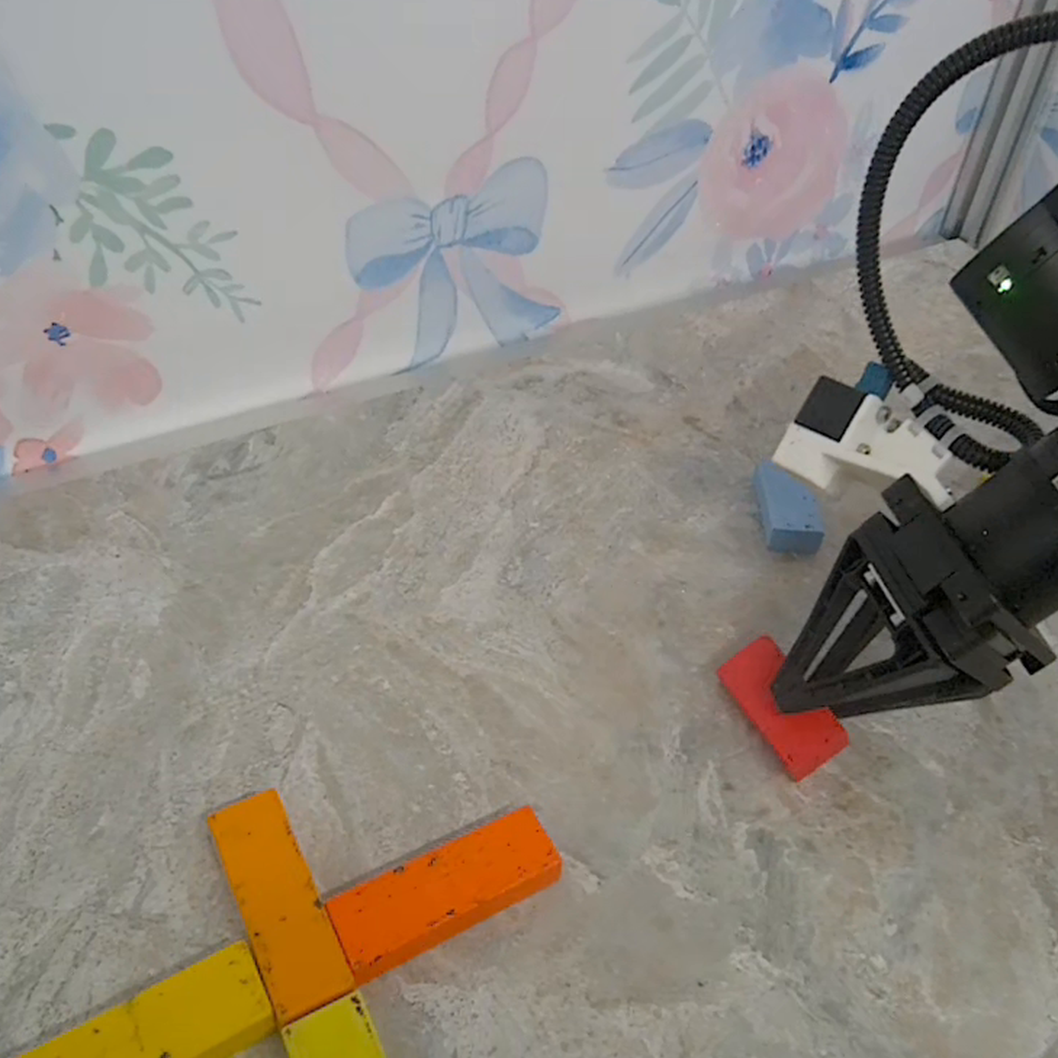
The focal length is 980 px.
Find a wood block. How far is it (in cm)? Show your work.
Position in the image: (501, 864)
Endpoints: (342, 943), (548, 836)
Size in pixels = √((548 - 342)² + (943 - 836)²) = 232 px
True size ≈ 8.6 cm
Depth = focal length × true size / size in pixels = 980 × 8.6 / 232 = 36.3 cm
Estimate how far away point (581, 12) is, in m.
0.58
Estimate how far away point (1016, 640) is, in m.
0.38
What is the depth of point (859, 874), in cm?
40.9
